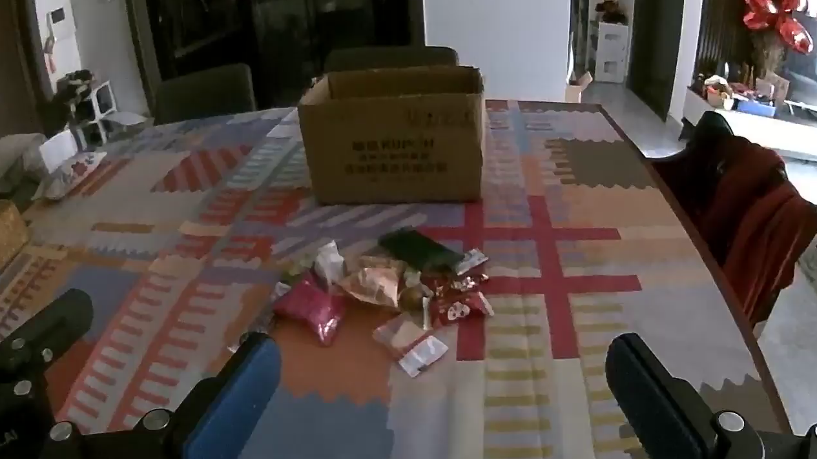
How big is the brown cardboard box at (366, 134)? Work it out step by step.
Physical span ≈ 22.8 cm
Edge pixels: (302, 136), (484, 132)
Apparent span = √((484 − 302)² + (136 − 132)²) = 182 px
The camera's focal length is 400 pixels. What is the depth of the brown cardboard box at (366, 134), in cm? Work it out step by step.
Distance = focal length × physical span ÷ apparent span = 400 × 22.8 ÷ 182 = 50.1 cm
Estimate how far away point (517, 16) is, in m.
1.44
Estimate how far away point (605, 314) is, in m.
0.36
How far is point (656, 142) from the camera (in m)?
2.37
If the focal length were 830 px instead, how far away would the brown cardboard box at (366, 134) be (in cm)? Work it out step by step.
Distance = focal length × physical span ÷ apparent span = 830 × 22.8 ÷ 182 = 104.0 cm
